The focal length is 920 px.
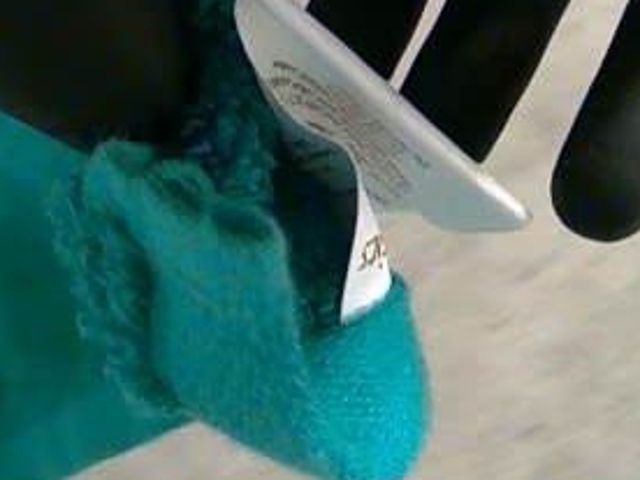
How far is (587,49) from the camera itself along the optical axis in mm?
477

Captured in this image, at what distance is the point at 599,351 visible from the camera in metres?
0.520

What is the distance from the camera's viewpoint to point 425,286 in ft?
1.655

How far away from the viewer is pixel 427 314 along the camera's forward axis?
508 mm

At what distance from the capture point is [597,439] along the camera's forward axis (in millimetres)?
530

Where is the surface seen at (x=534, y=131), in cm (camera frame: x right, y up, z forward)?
(11.3, 5.8, 48.2)

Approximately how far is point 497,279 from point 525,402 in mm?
74

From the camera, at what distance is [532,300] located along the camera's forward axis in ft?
1.676

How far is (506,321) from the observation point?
0.512 metres

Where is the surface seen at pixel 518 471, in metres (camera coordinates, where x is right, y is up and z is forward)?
(0.114, -0.133, 0.530)

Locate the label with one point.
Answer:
(367, 135)

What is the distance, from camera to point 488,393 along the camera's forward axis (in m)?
0.519
